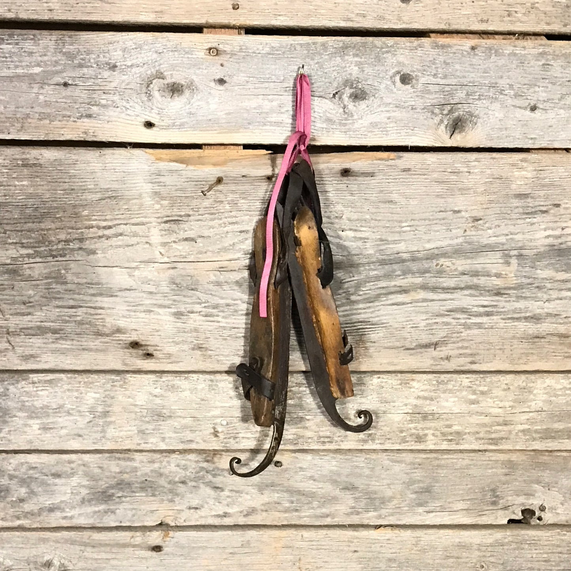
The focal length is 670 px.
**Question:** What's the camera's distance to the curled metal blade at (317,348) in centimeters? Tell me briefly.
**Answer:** Looks like 80.6 centimeters.

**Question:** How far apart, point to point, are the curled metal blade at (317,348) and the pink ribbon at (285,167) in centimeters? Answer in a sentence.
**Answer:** I get 21.9 centimeters.

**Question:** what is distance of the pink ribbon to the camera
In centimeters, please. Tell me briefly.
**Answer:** About 78.4 centimeters from the camera.

